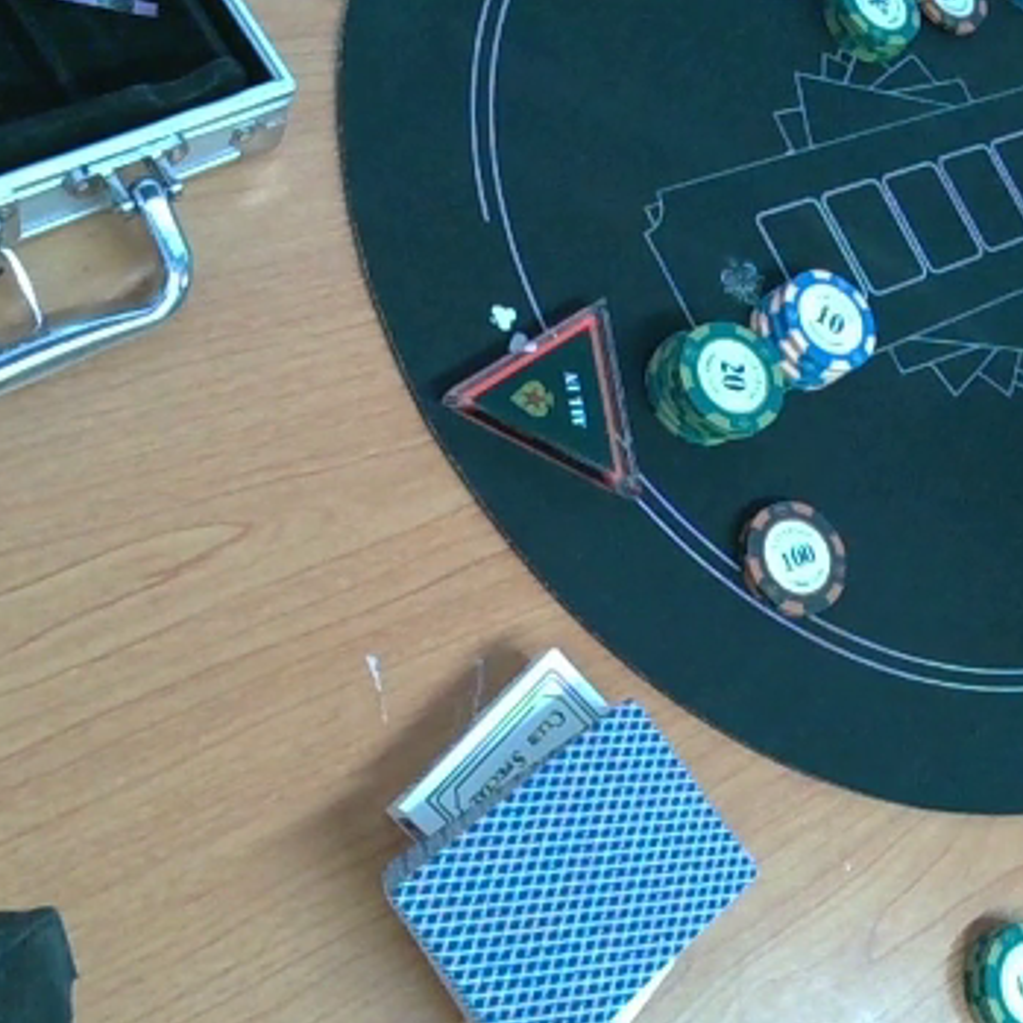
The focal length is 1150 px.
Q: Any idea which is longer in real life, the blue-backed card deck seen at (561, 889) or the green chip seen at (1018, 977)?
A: the blue-backed card deck
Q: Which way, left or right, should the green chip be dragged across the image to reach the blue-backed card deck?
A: left
